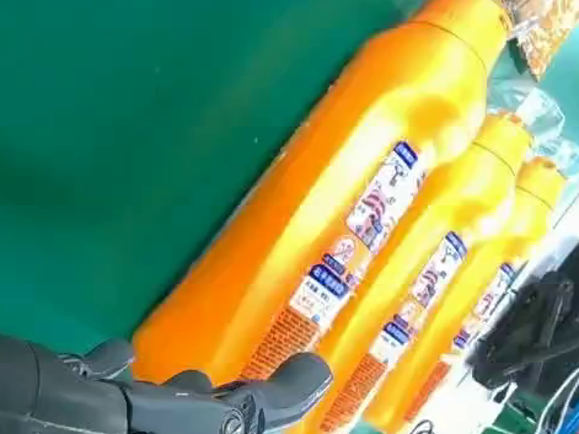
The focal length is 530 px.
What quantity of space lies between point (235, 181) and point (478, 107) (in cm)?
13.0

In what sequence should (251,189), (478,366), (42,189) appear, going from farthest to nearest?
1. (478,366)
2. (251,189)
3. (42,189)

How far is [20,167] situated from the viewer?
0.194m

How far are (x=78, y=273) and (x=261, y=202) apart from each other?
0.096 metres

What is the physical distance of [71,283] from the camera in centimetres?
23.7

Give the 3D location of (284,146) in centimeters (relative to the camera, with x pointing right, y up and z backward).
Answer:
(-0.4, 3.7, -28.7)

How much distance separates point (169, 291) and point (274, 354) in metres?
0.072

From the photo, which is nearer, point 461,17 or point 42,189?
point 42,189

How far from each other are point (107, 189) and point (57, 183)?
25 mm

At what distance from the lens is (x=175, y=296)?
0.268 meters

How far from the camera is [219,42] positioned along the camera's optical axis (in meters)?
0.239

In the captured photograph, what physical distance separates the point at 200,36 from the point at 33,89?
0.253ft

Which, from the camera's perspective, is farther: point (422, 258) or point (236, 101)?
point (422, 258)

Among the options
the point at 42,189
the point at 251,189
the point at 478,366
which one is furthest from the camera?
the point at 478,366

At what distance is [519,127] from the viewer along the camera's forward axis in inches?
15.36

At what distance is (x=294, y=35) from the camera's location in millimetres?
271

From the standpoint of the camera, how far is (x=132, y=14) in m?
0.202

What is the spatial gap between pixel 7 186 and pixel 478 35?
0.791 feet

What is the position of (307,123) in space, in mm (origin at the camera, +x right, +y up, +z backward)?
(8, 48, -283)

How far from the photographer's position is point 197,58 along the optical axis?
23.4cm

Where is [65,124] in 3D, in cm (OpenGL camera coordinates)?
(-8.8, 3.7, -20.2)

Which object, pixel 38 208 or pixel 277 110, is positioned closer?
pixel 38 208

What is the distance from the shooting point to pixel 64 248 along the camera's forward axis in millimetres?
226
